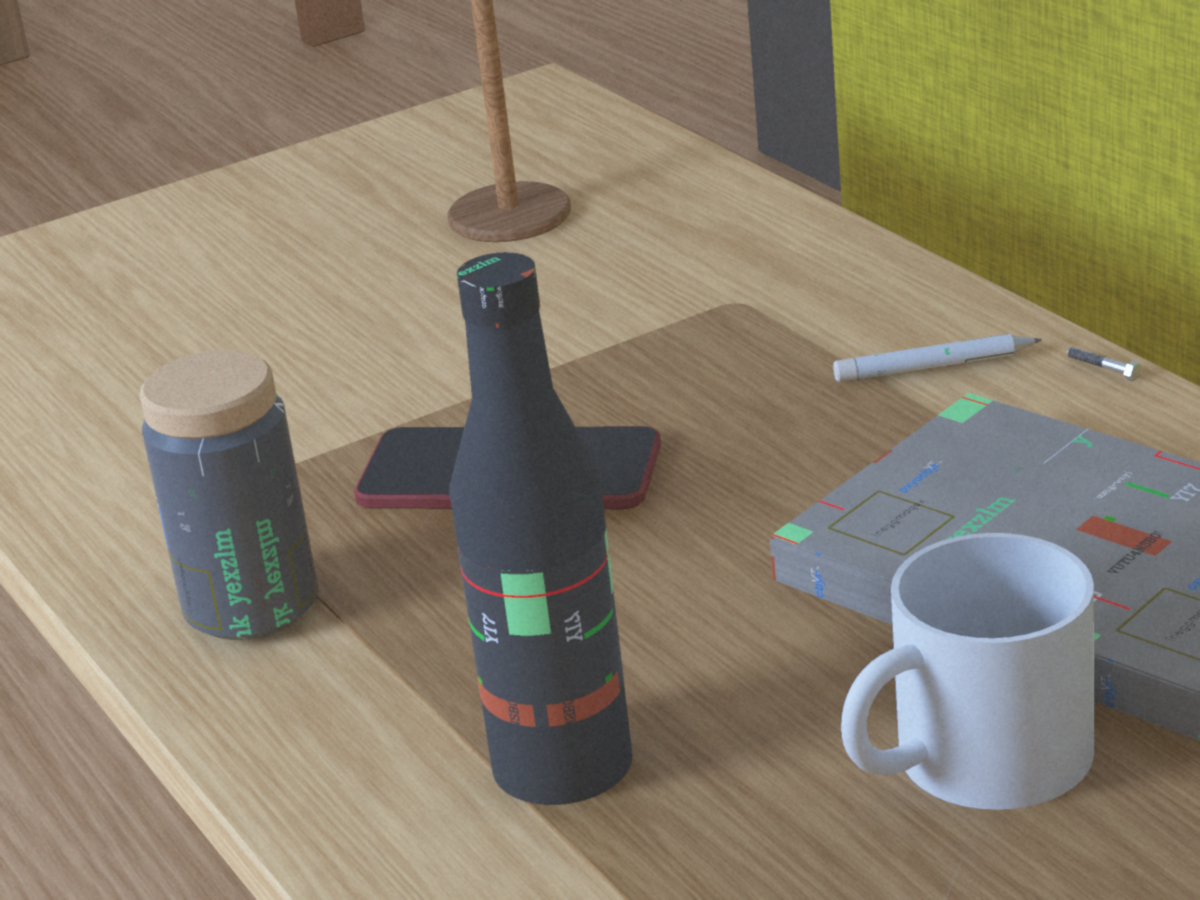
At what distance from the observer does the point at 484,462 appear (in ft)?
3.129

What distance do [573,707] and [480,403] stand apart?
5.35 inches

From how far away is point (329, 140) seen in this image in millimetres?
1690

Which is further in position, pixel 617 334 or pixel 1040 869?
pixel 617 334

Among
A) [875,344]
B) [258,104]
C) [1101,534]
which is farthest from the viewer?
[258,104]

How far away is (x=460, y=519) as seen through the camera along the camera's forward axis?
0.970 m

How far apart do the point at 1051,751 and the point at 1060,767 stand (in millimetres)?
11

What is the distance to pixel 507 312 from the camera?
0.927 metres

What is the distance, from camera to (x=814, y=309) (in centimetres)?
139.5

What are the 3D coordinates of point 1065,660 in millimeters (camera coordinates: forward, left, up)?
(964, -181, -82)

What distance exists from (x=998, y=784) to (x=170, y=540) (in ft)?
1.304

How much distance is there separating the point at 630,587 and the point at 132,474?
30.5 centimetres

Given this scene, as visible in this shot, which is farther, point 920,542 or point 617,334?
point 617,334

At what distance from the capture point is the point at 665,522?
1207mm

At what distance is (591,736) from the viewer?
1010 mm

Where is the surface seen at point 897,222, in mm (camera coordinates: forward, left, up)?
(1927, -232, 177)

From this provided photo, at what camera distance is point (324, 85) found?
4.103 meters
